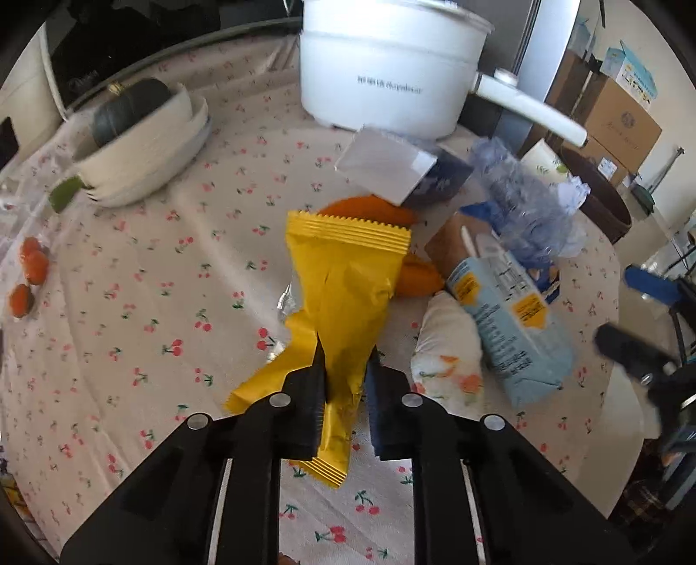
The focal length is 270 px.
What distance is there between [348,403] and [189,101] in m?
0.314

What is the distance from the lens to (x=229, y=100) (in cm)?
31.4

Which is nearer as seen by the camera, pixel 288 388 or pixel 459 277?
pixel 288 388

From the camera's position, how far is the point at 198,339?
0.494 ft

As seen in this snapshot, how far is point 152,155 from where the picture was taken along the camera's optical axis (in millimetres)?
175

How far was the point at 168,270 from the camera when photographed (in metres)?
0.172

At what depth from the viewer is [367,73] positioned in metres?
0.200

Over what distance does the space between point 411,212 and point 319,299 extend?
4.18 inches

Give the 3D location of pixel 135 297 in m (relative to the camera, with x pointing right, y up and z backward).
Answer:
(-0.161, -0.011, -0.158)

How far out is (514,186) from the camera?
158 millimetres

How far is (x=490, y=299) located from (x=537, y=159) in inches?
7.85

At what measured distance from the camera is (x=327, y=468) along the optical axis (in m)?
0.107

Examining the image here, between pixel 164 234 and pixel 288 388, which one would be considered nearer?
pixel 288 388

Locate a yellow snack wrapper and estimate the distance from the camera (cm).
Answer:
(344, 278), 10.4 cm

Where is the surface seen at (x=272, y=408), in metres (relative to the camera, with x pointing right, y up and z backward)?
(-0.023, -0.038, -0.073)

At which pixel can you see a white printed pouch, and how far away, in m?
[448,357], 0.120 m

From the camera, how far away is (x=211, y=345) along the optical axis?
150 mm

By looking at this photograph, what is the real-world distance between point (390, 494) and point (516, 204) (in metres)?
0.194

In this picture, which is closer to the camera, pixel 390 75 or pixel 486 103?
pixel 390 75
